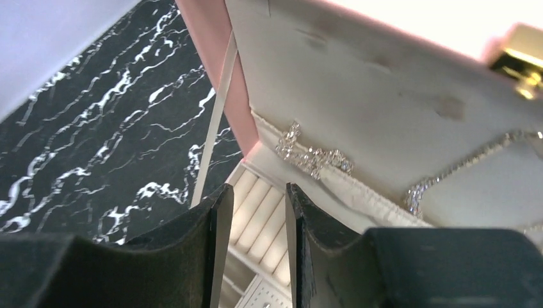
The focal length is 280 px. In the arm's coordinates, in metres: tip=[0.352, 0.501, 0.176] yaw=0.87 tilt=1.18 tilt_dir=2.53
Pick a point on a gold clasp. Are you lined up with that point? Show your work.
Gold clasp: at (517, 63)
Spot straight below the gripper: (293, 214)
Error right in the picture ≈ 0.071 m
Error up in the picture ≈ 0.002 m
Picture right, in the arm's axes = (cos(yaw), sin(yaw)) = (cos(0.87), sin(0.87)) = (0.645, 0.764)
Picture up, in the arm's axes = (-sin(yaw), cos(yaw)) = (-0.764, 0.645)
Move = error right × picture right + error up × picture up = 0.071 × (0.645, 0.764) + 0.002 × (-0.764, 0.645) = (0.044, 0.056) m
New position = tip + move = (0.352, 0.501) + (0.044, 0.056) = (0.396, 0.557) m
Length of the move = √(0.044² + 0.056²) = 0.071 m
Lined up (within 0.02 m)? 0.071 ≥ 0.02, so no
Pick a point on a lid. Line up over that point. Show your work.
Lid: at (392, 101)
Spot straight below the gripper: (293, 214)
Error right in the picture ≈ 0.062 m
Error up in the picture ≈ 0.022 m
Picture right, in the arm's axes = (cos(yaw), sin(yaw)) = (cos(0.87), sin(0.87)) = (0.645, 0.764)
Picture up, in the arm's axes = (-sin(yaw), cos(yaw)) = (-0.764, 0.645)
Move = error right × picture right + error up × picture up = 0.062 × (0.645, 0.764) + 0.022 × (-0.764, 0.645) = (0.023, 0.062) m
New position = tip + move = (0.352, 0.501) + (0.023, 0.062) = (0.375, 0.563) m
Length of the move = √(0.023² + 0.062²) = 0.066 m
Lined up to begin with (within 0.02 m)? 0.066 ≥ 0.02, so no
